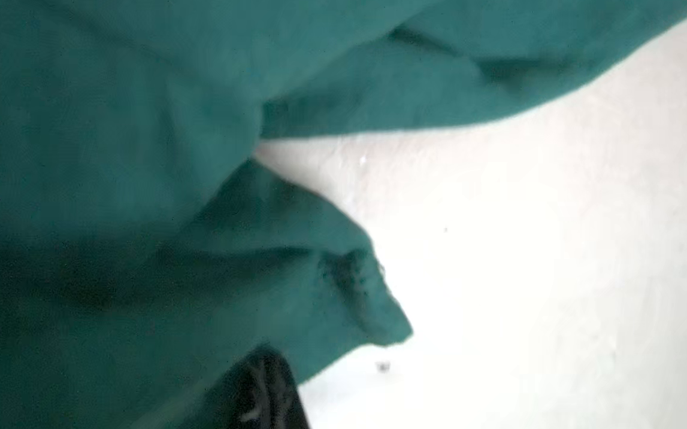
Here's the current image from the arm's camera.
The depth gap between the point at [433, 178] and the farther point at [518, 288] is 2.1 centimetres.
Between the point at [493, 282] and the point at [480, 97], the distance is 5.0 centimetres.
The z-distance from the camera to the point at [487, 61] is 10.9 centimetres.
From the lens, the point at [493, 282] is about 12.8 centimetres away.
